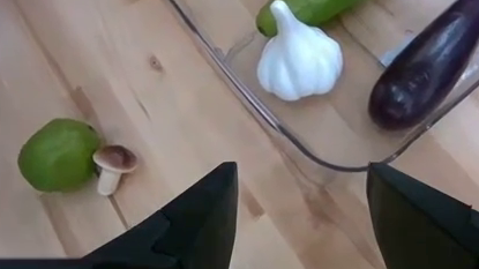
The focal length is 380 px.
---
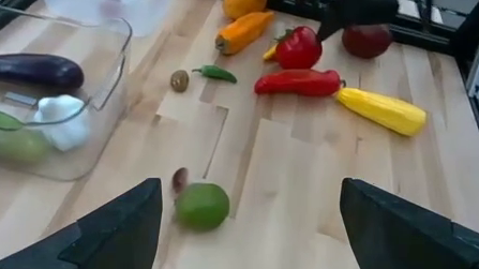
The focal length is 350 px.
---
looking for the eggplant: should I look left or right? left
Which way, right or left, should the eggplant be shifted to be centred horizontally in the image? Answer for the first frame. left
